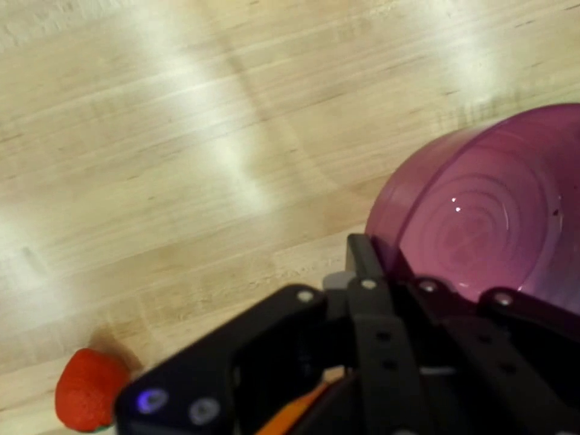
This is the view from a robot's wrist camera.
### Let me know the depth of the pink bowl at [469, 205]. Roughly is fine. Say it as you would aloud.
twenty centimetres

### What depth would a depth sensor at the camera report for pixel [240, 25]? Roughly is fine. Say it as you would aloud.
twenty-four centimetres

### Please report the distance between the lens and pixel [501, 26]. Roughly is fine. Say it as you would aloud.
twenty-four centimetres

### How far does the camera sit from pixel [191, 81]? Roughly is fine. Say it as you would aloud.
twenty-four centimetres

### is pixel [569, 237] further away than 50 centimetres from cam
nope

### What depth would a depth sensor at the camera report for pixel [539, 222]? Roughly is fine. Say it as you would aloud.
twenty centimetres

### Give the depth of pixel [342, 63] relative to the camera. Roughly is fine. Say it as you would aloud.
twenty-four centimetres

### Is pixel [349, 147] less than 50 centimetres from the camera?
yep

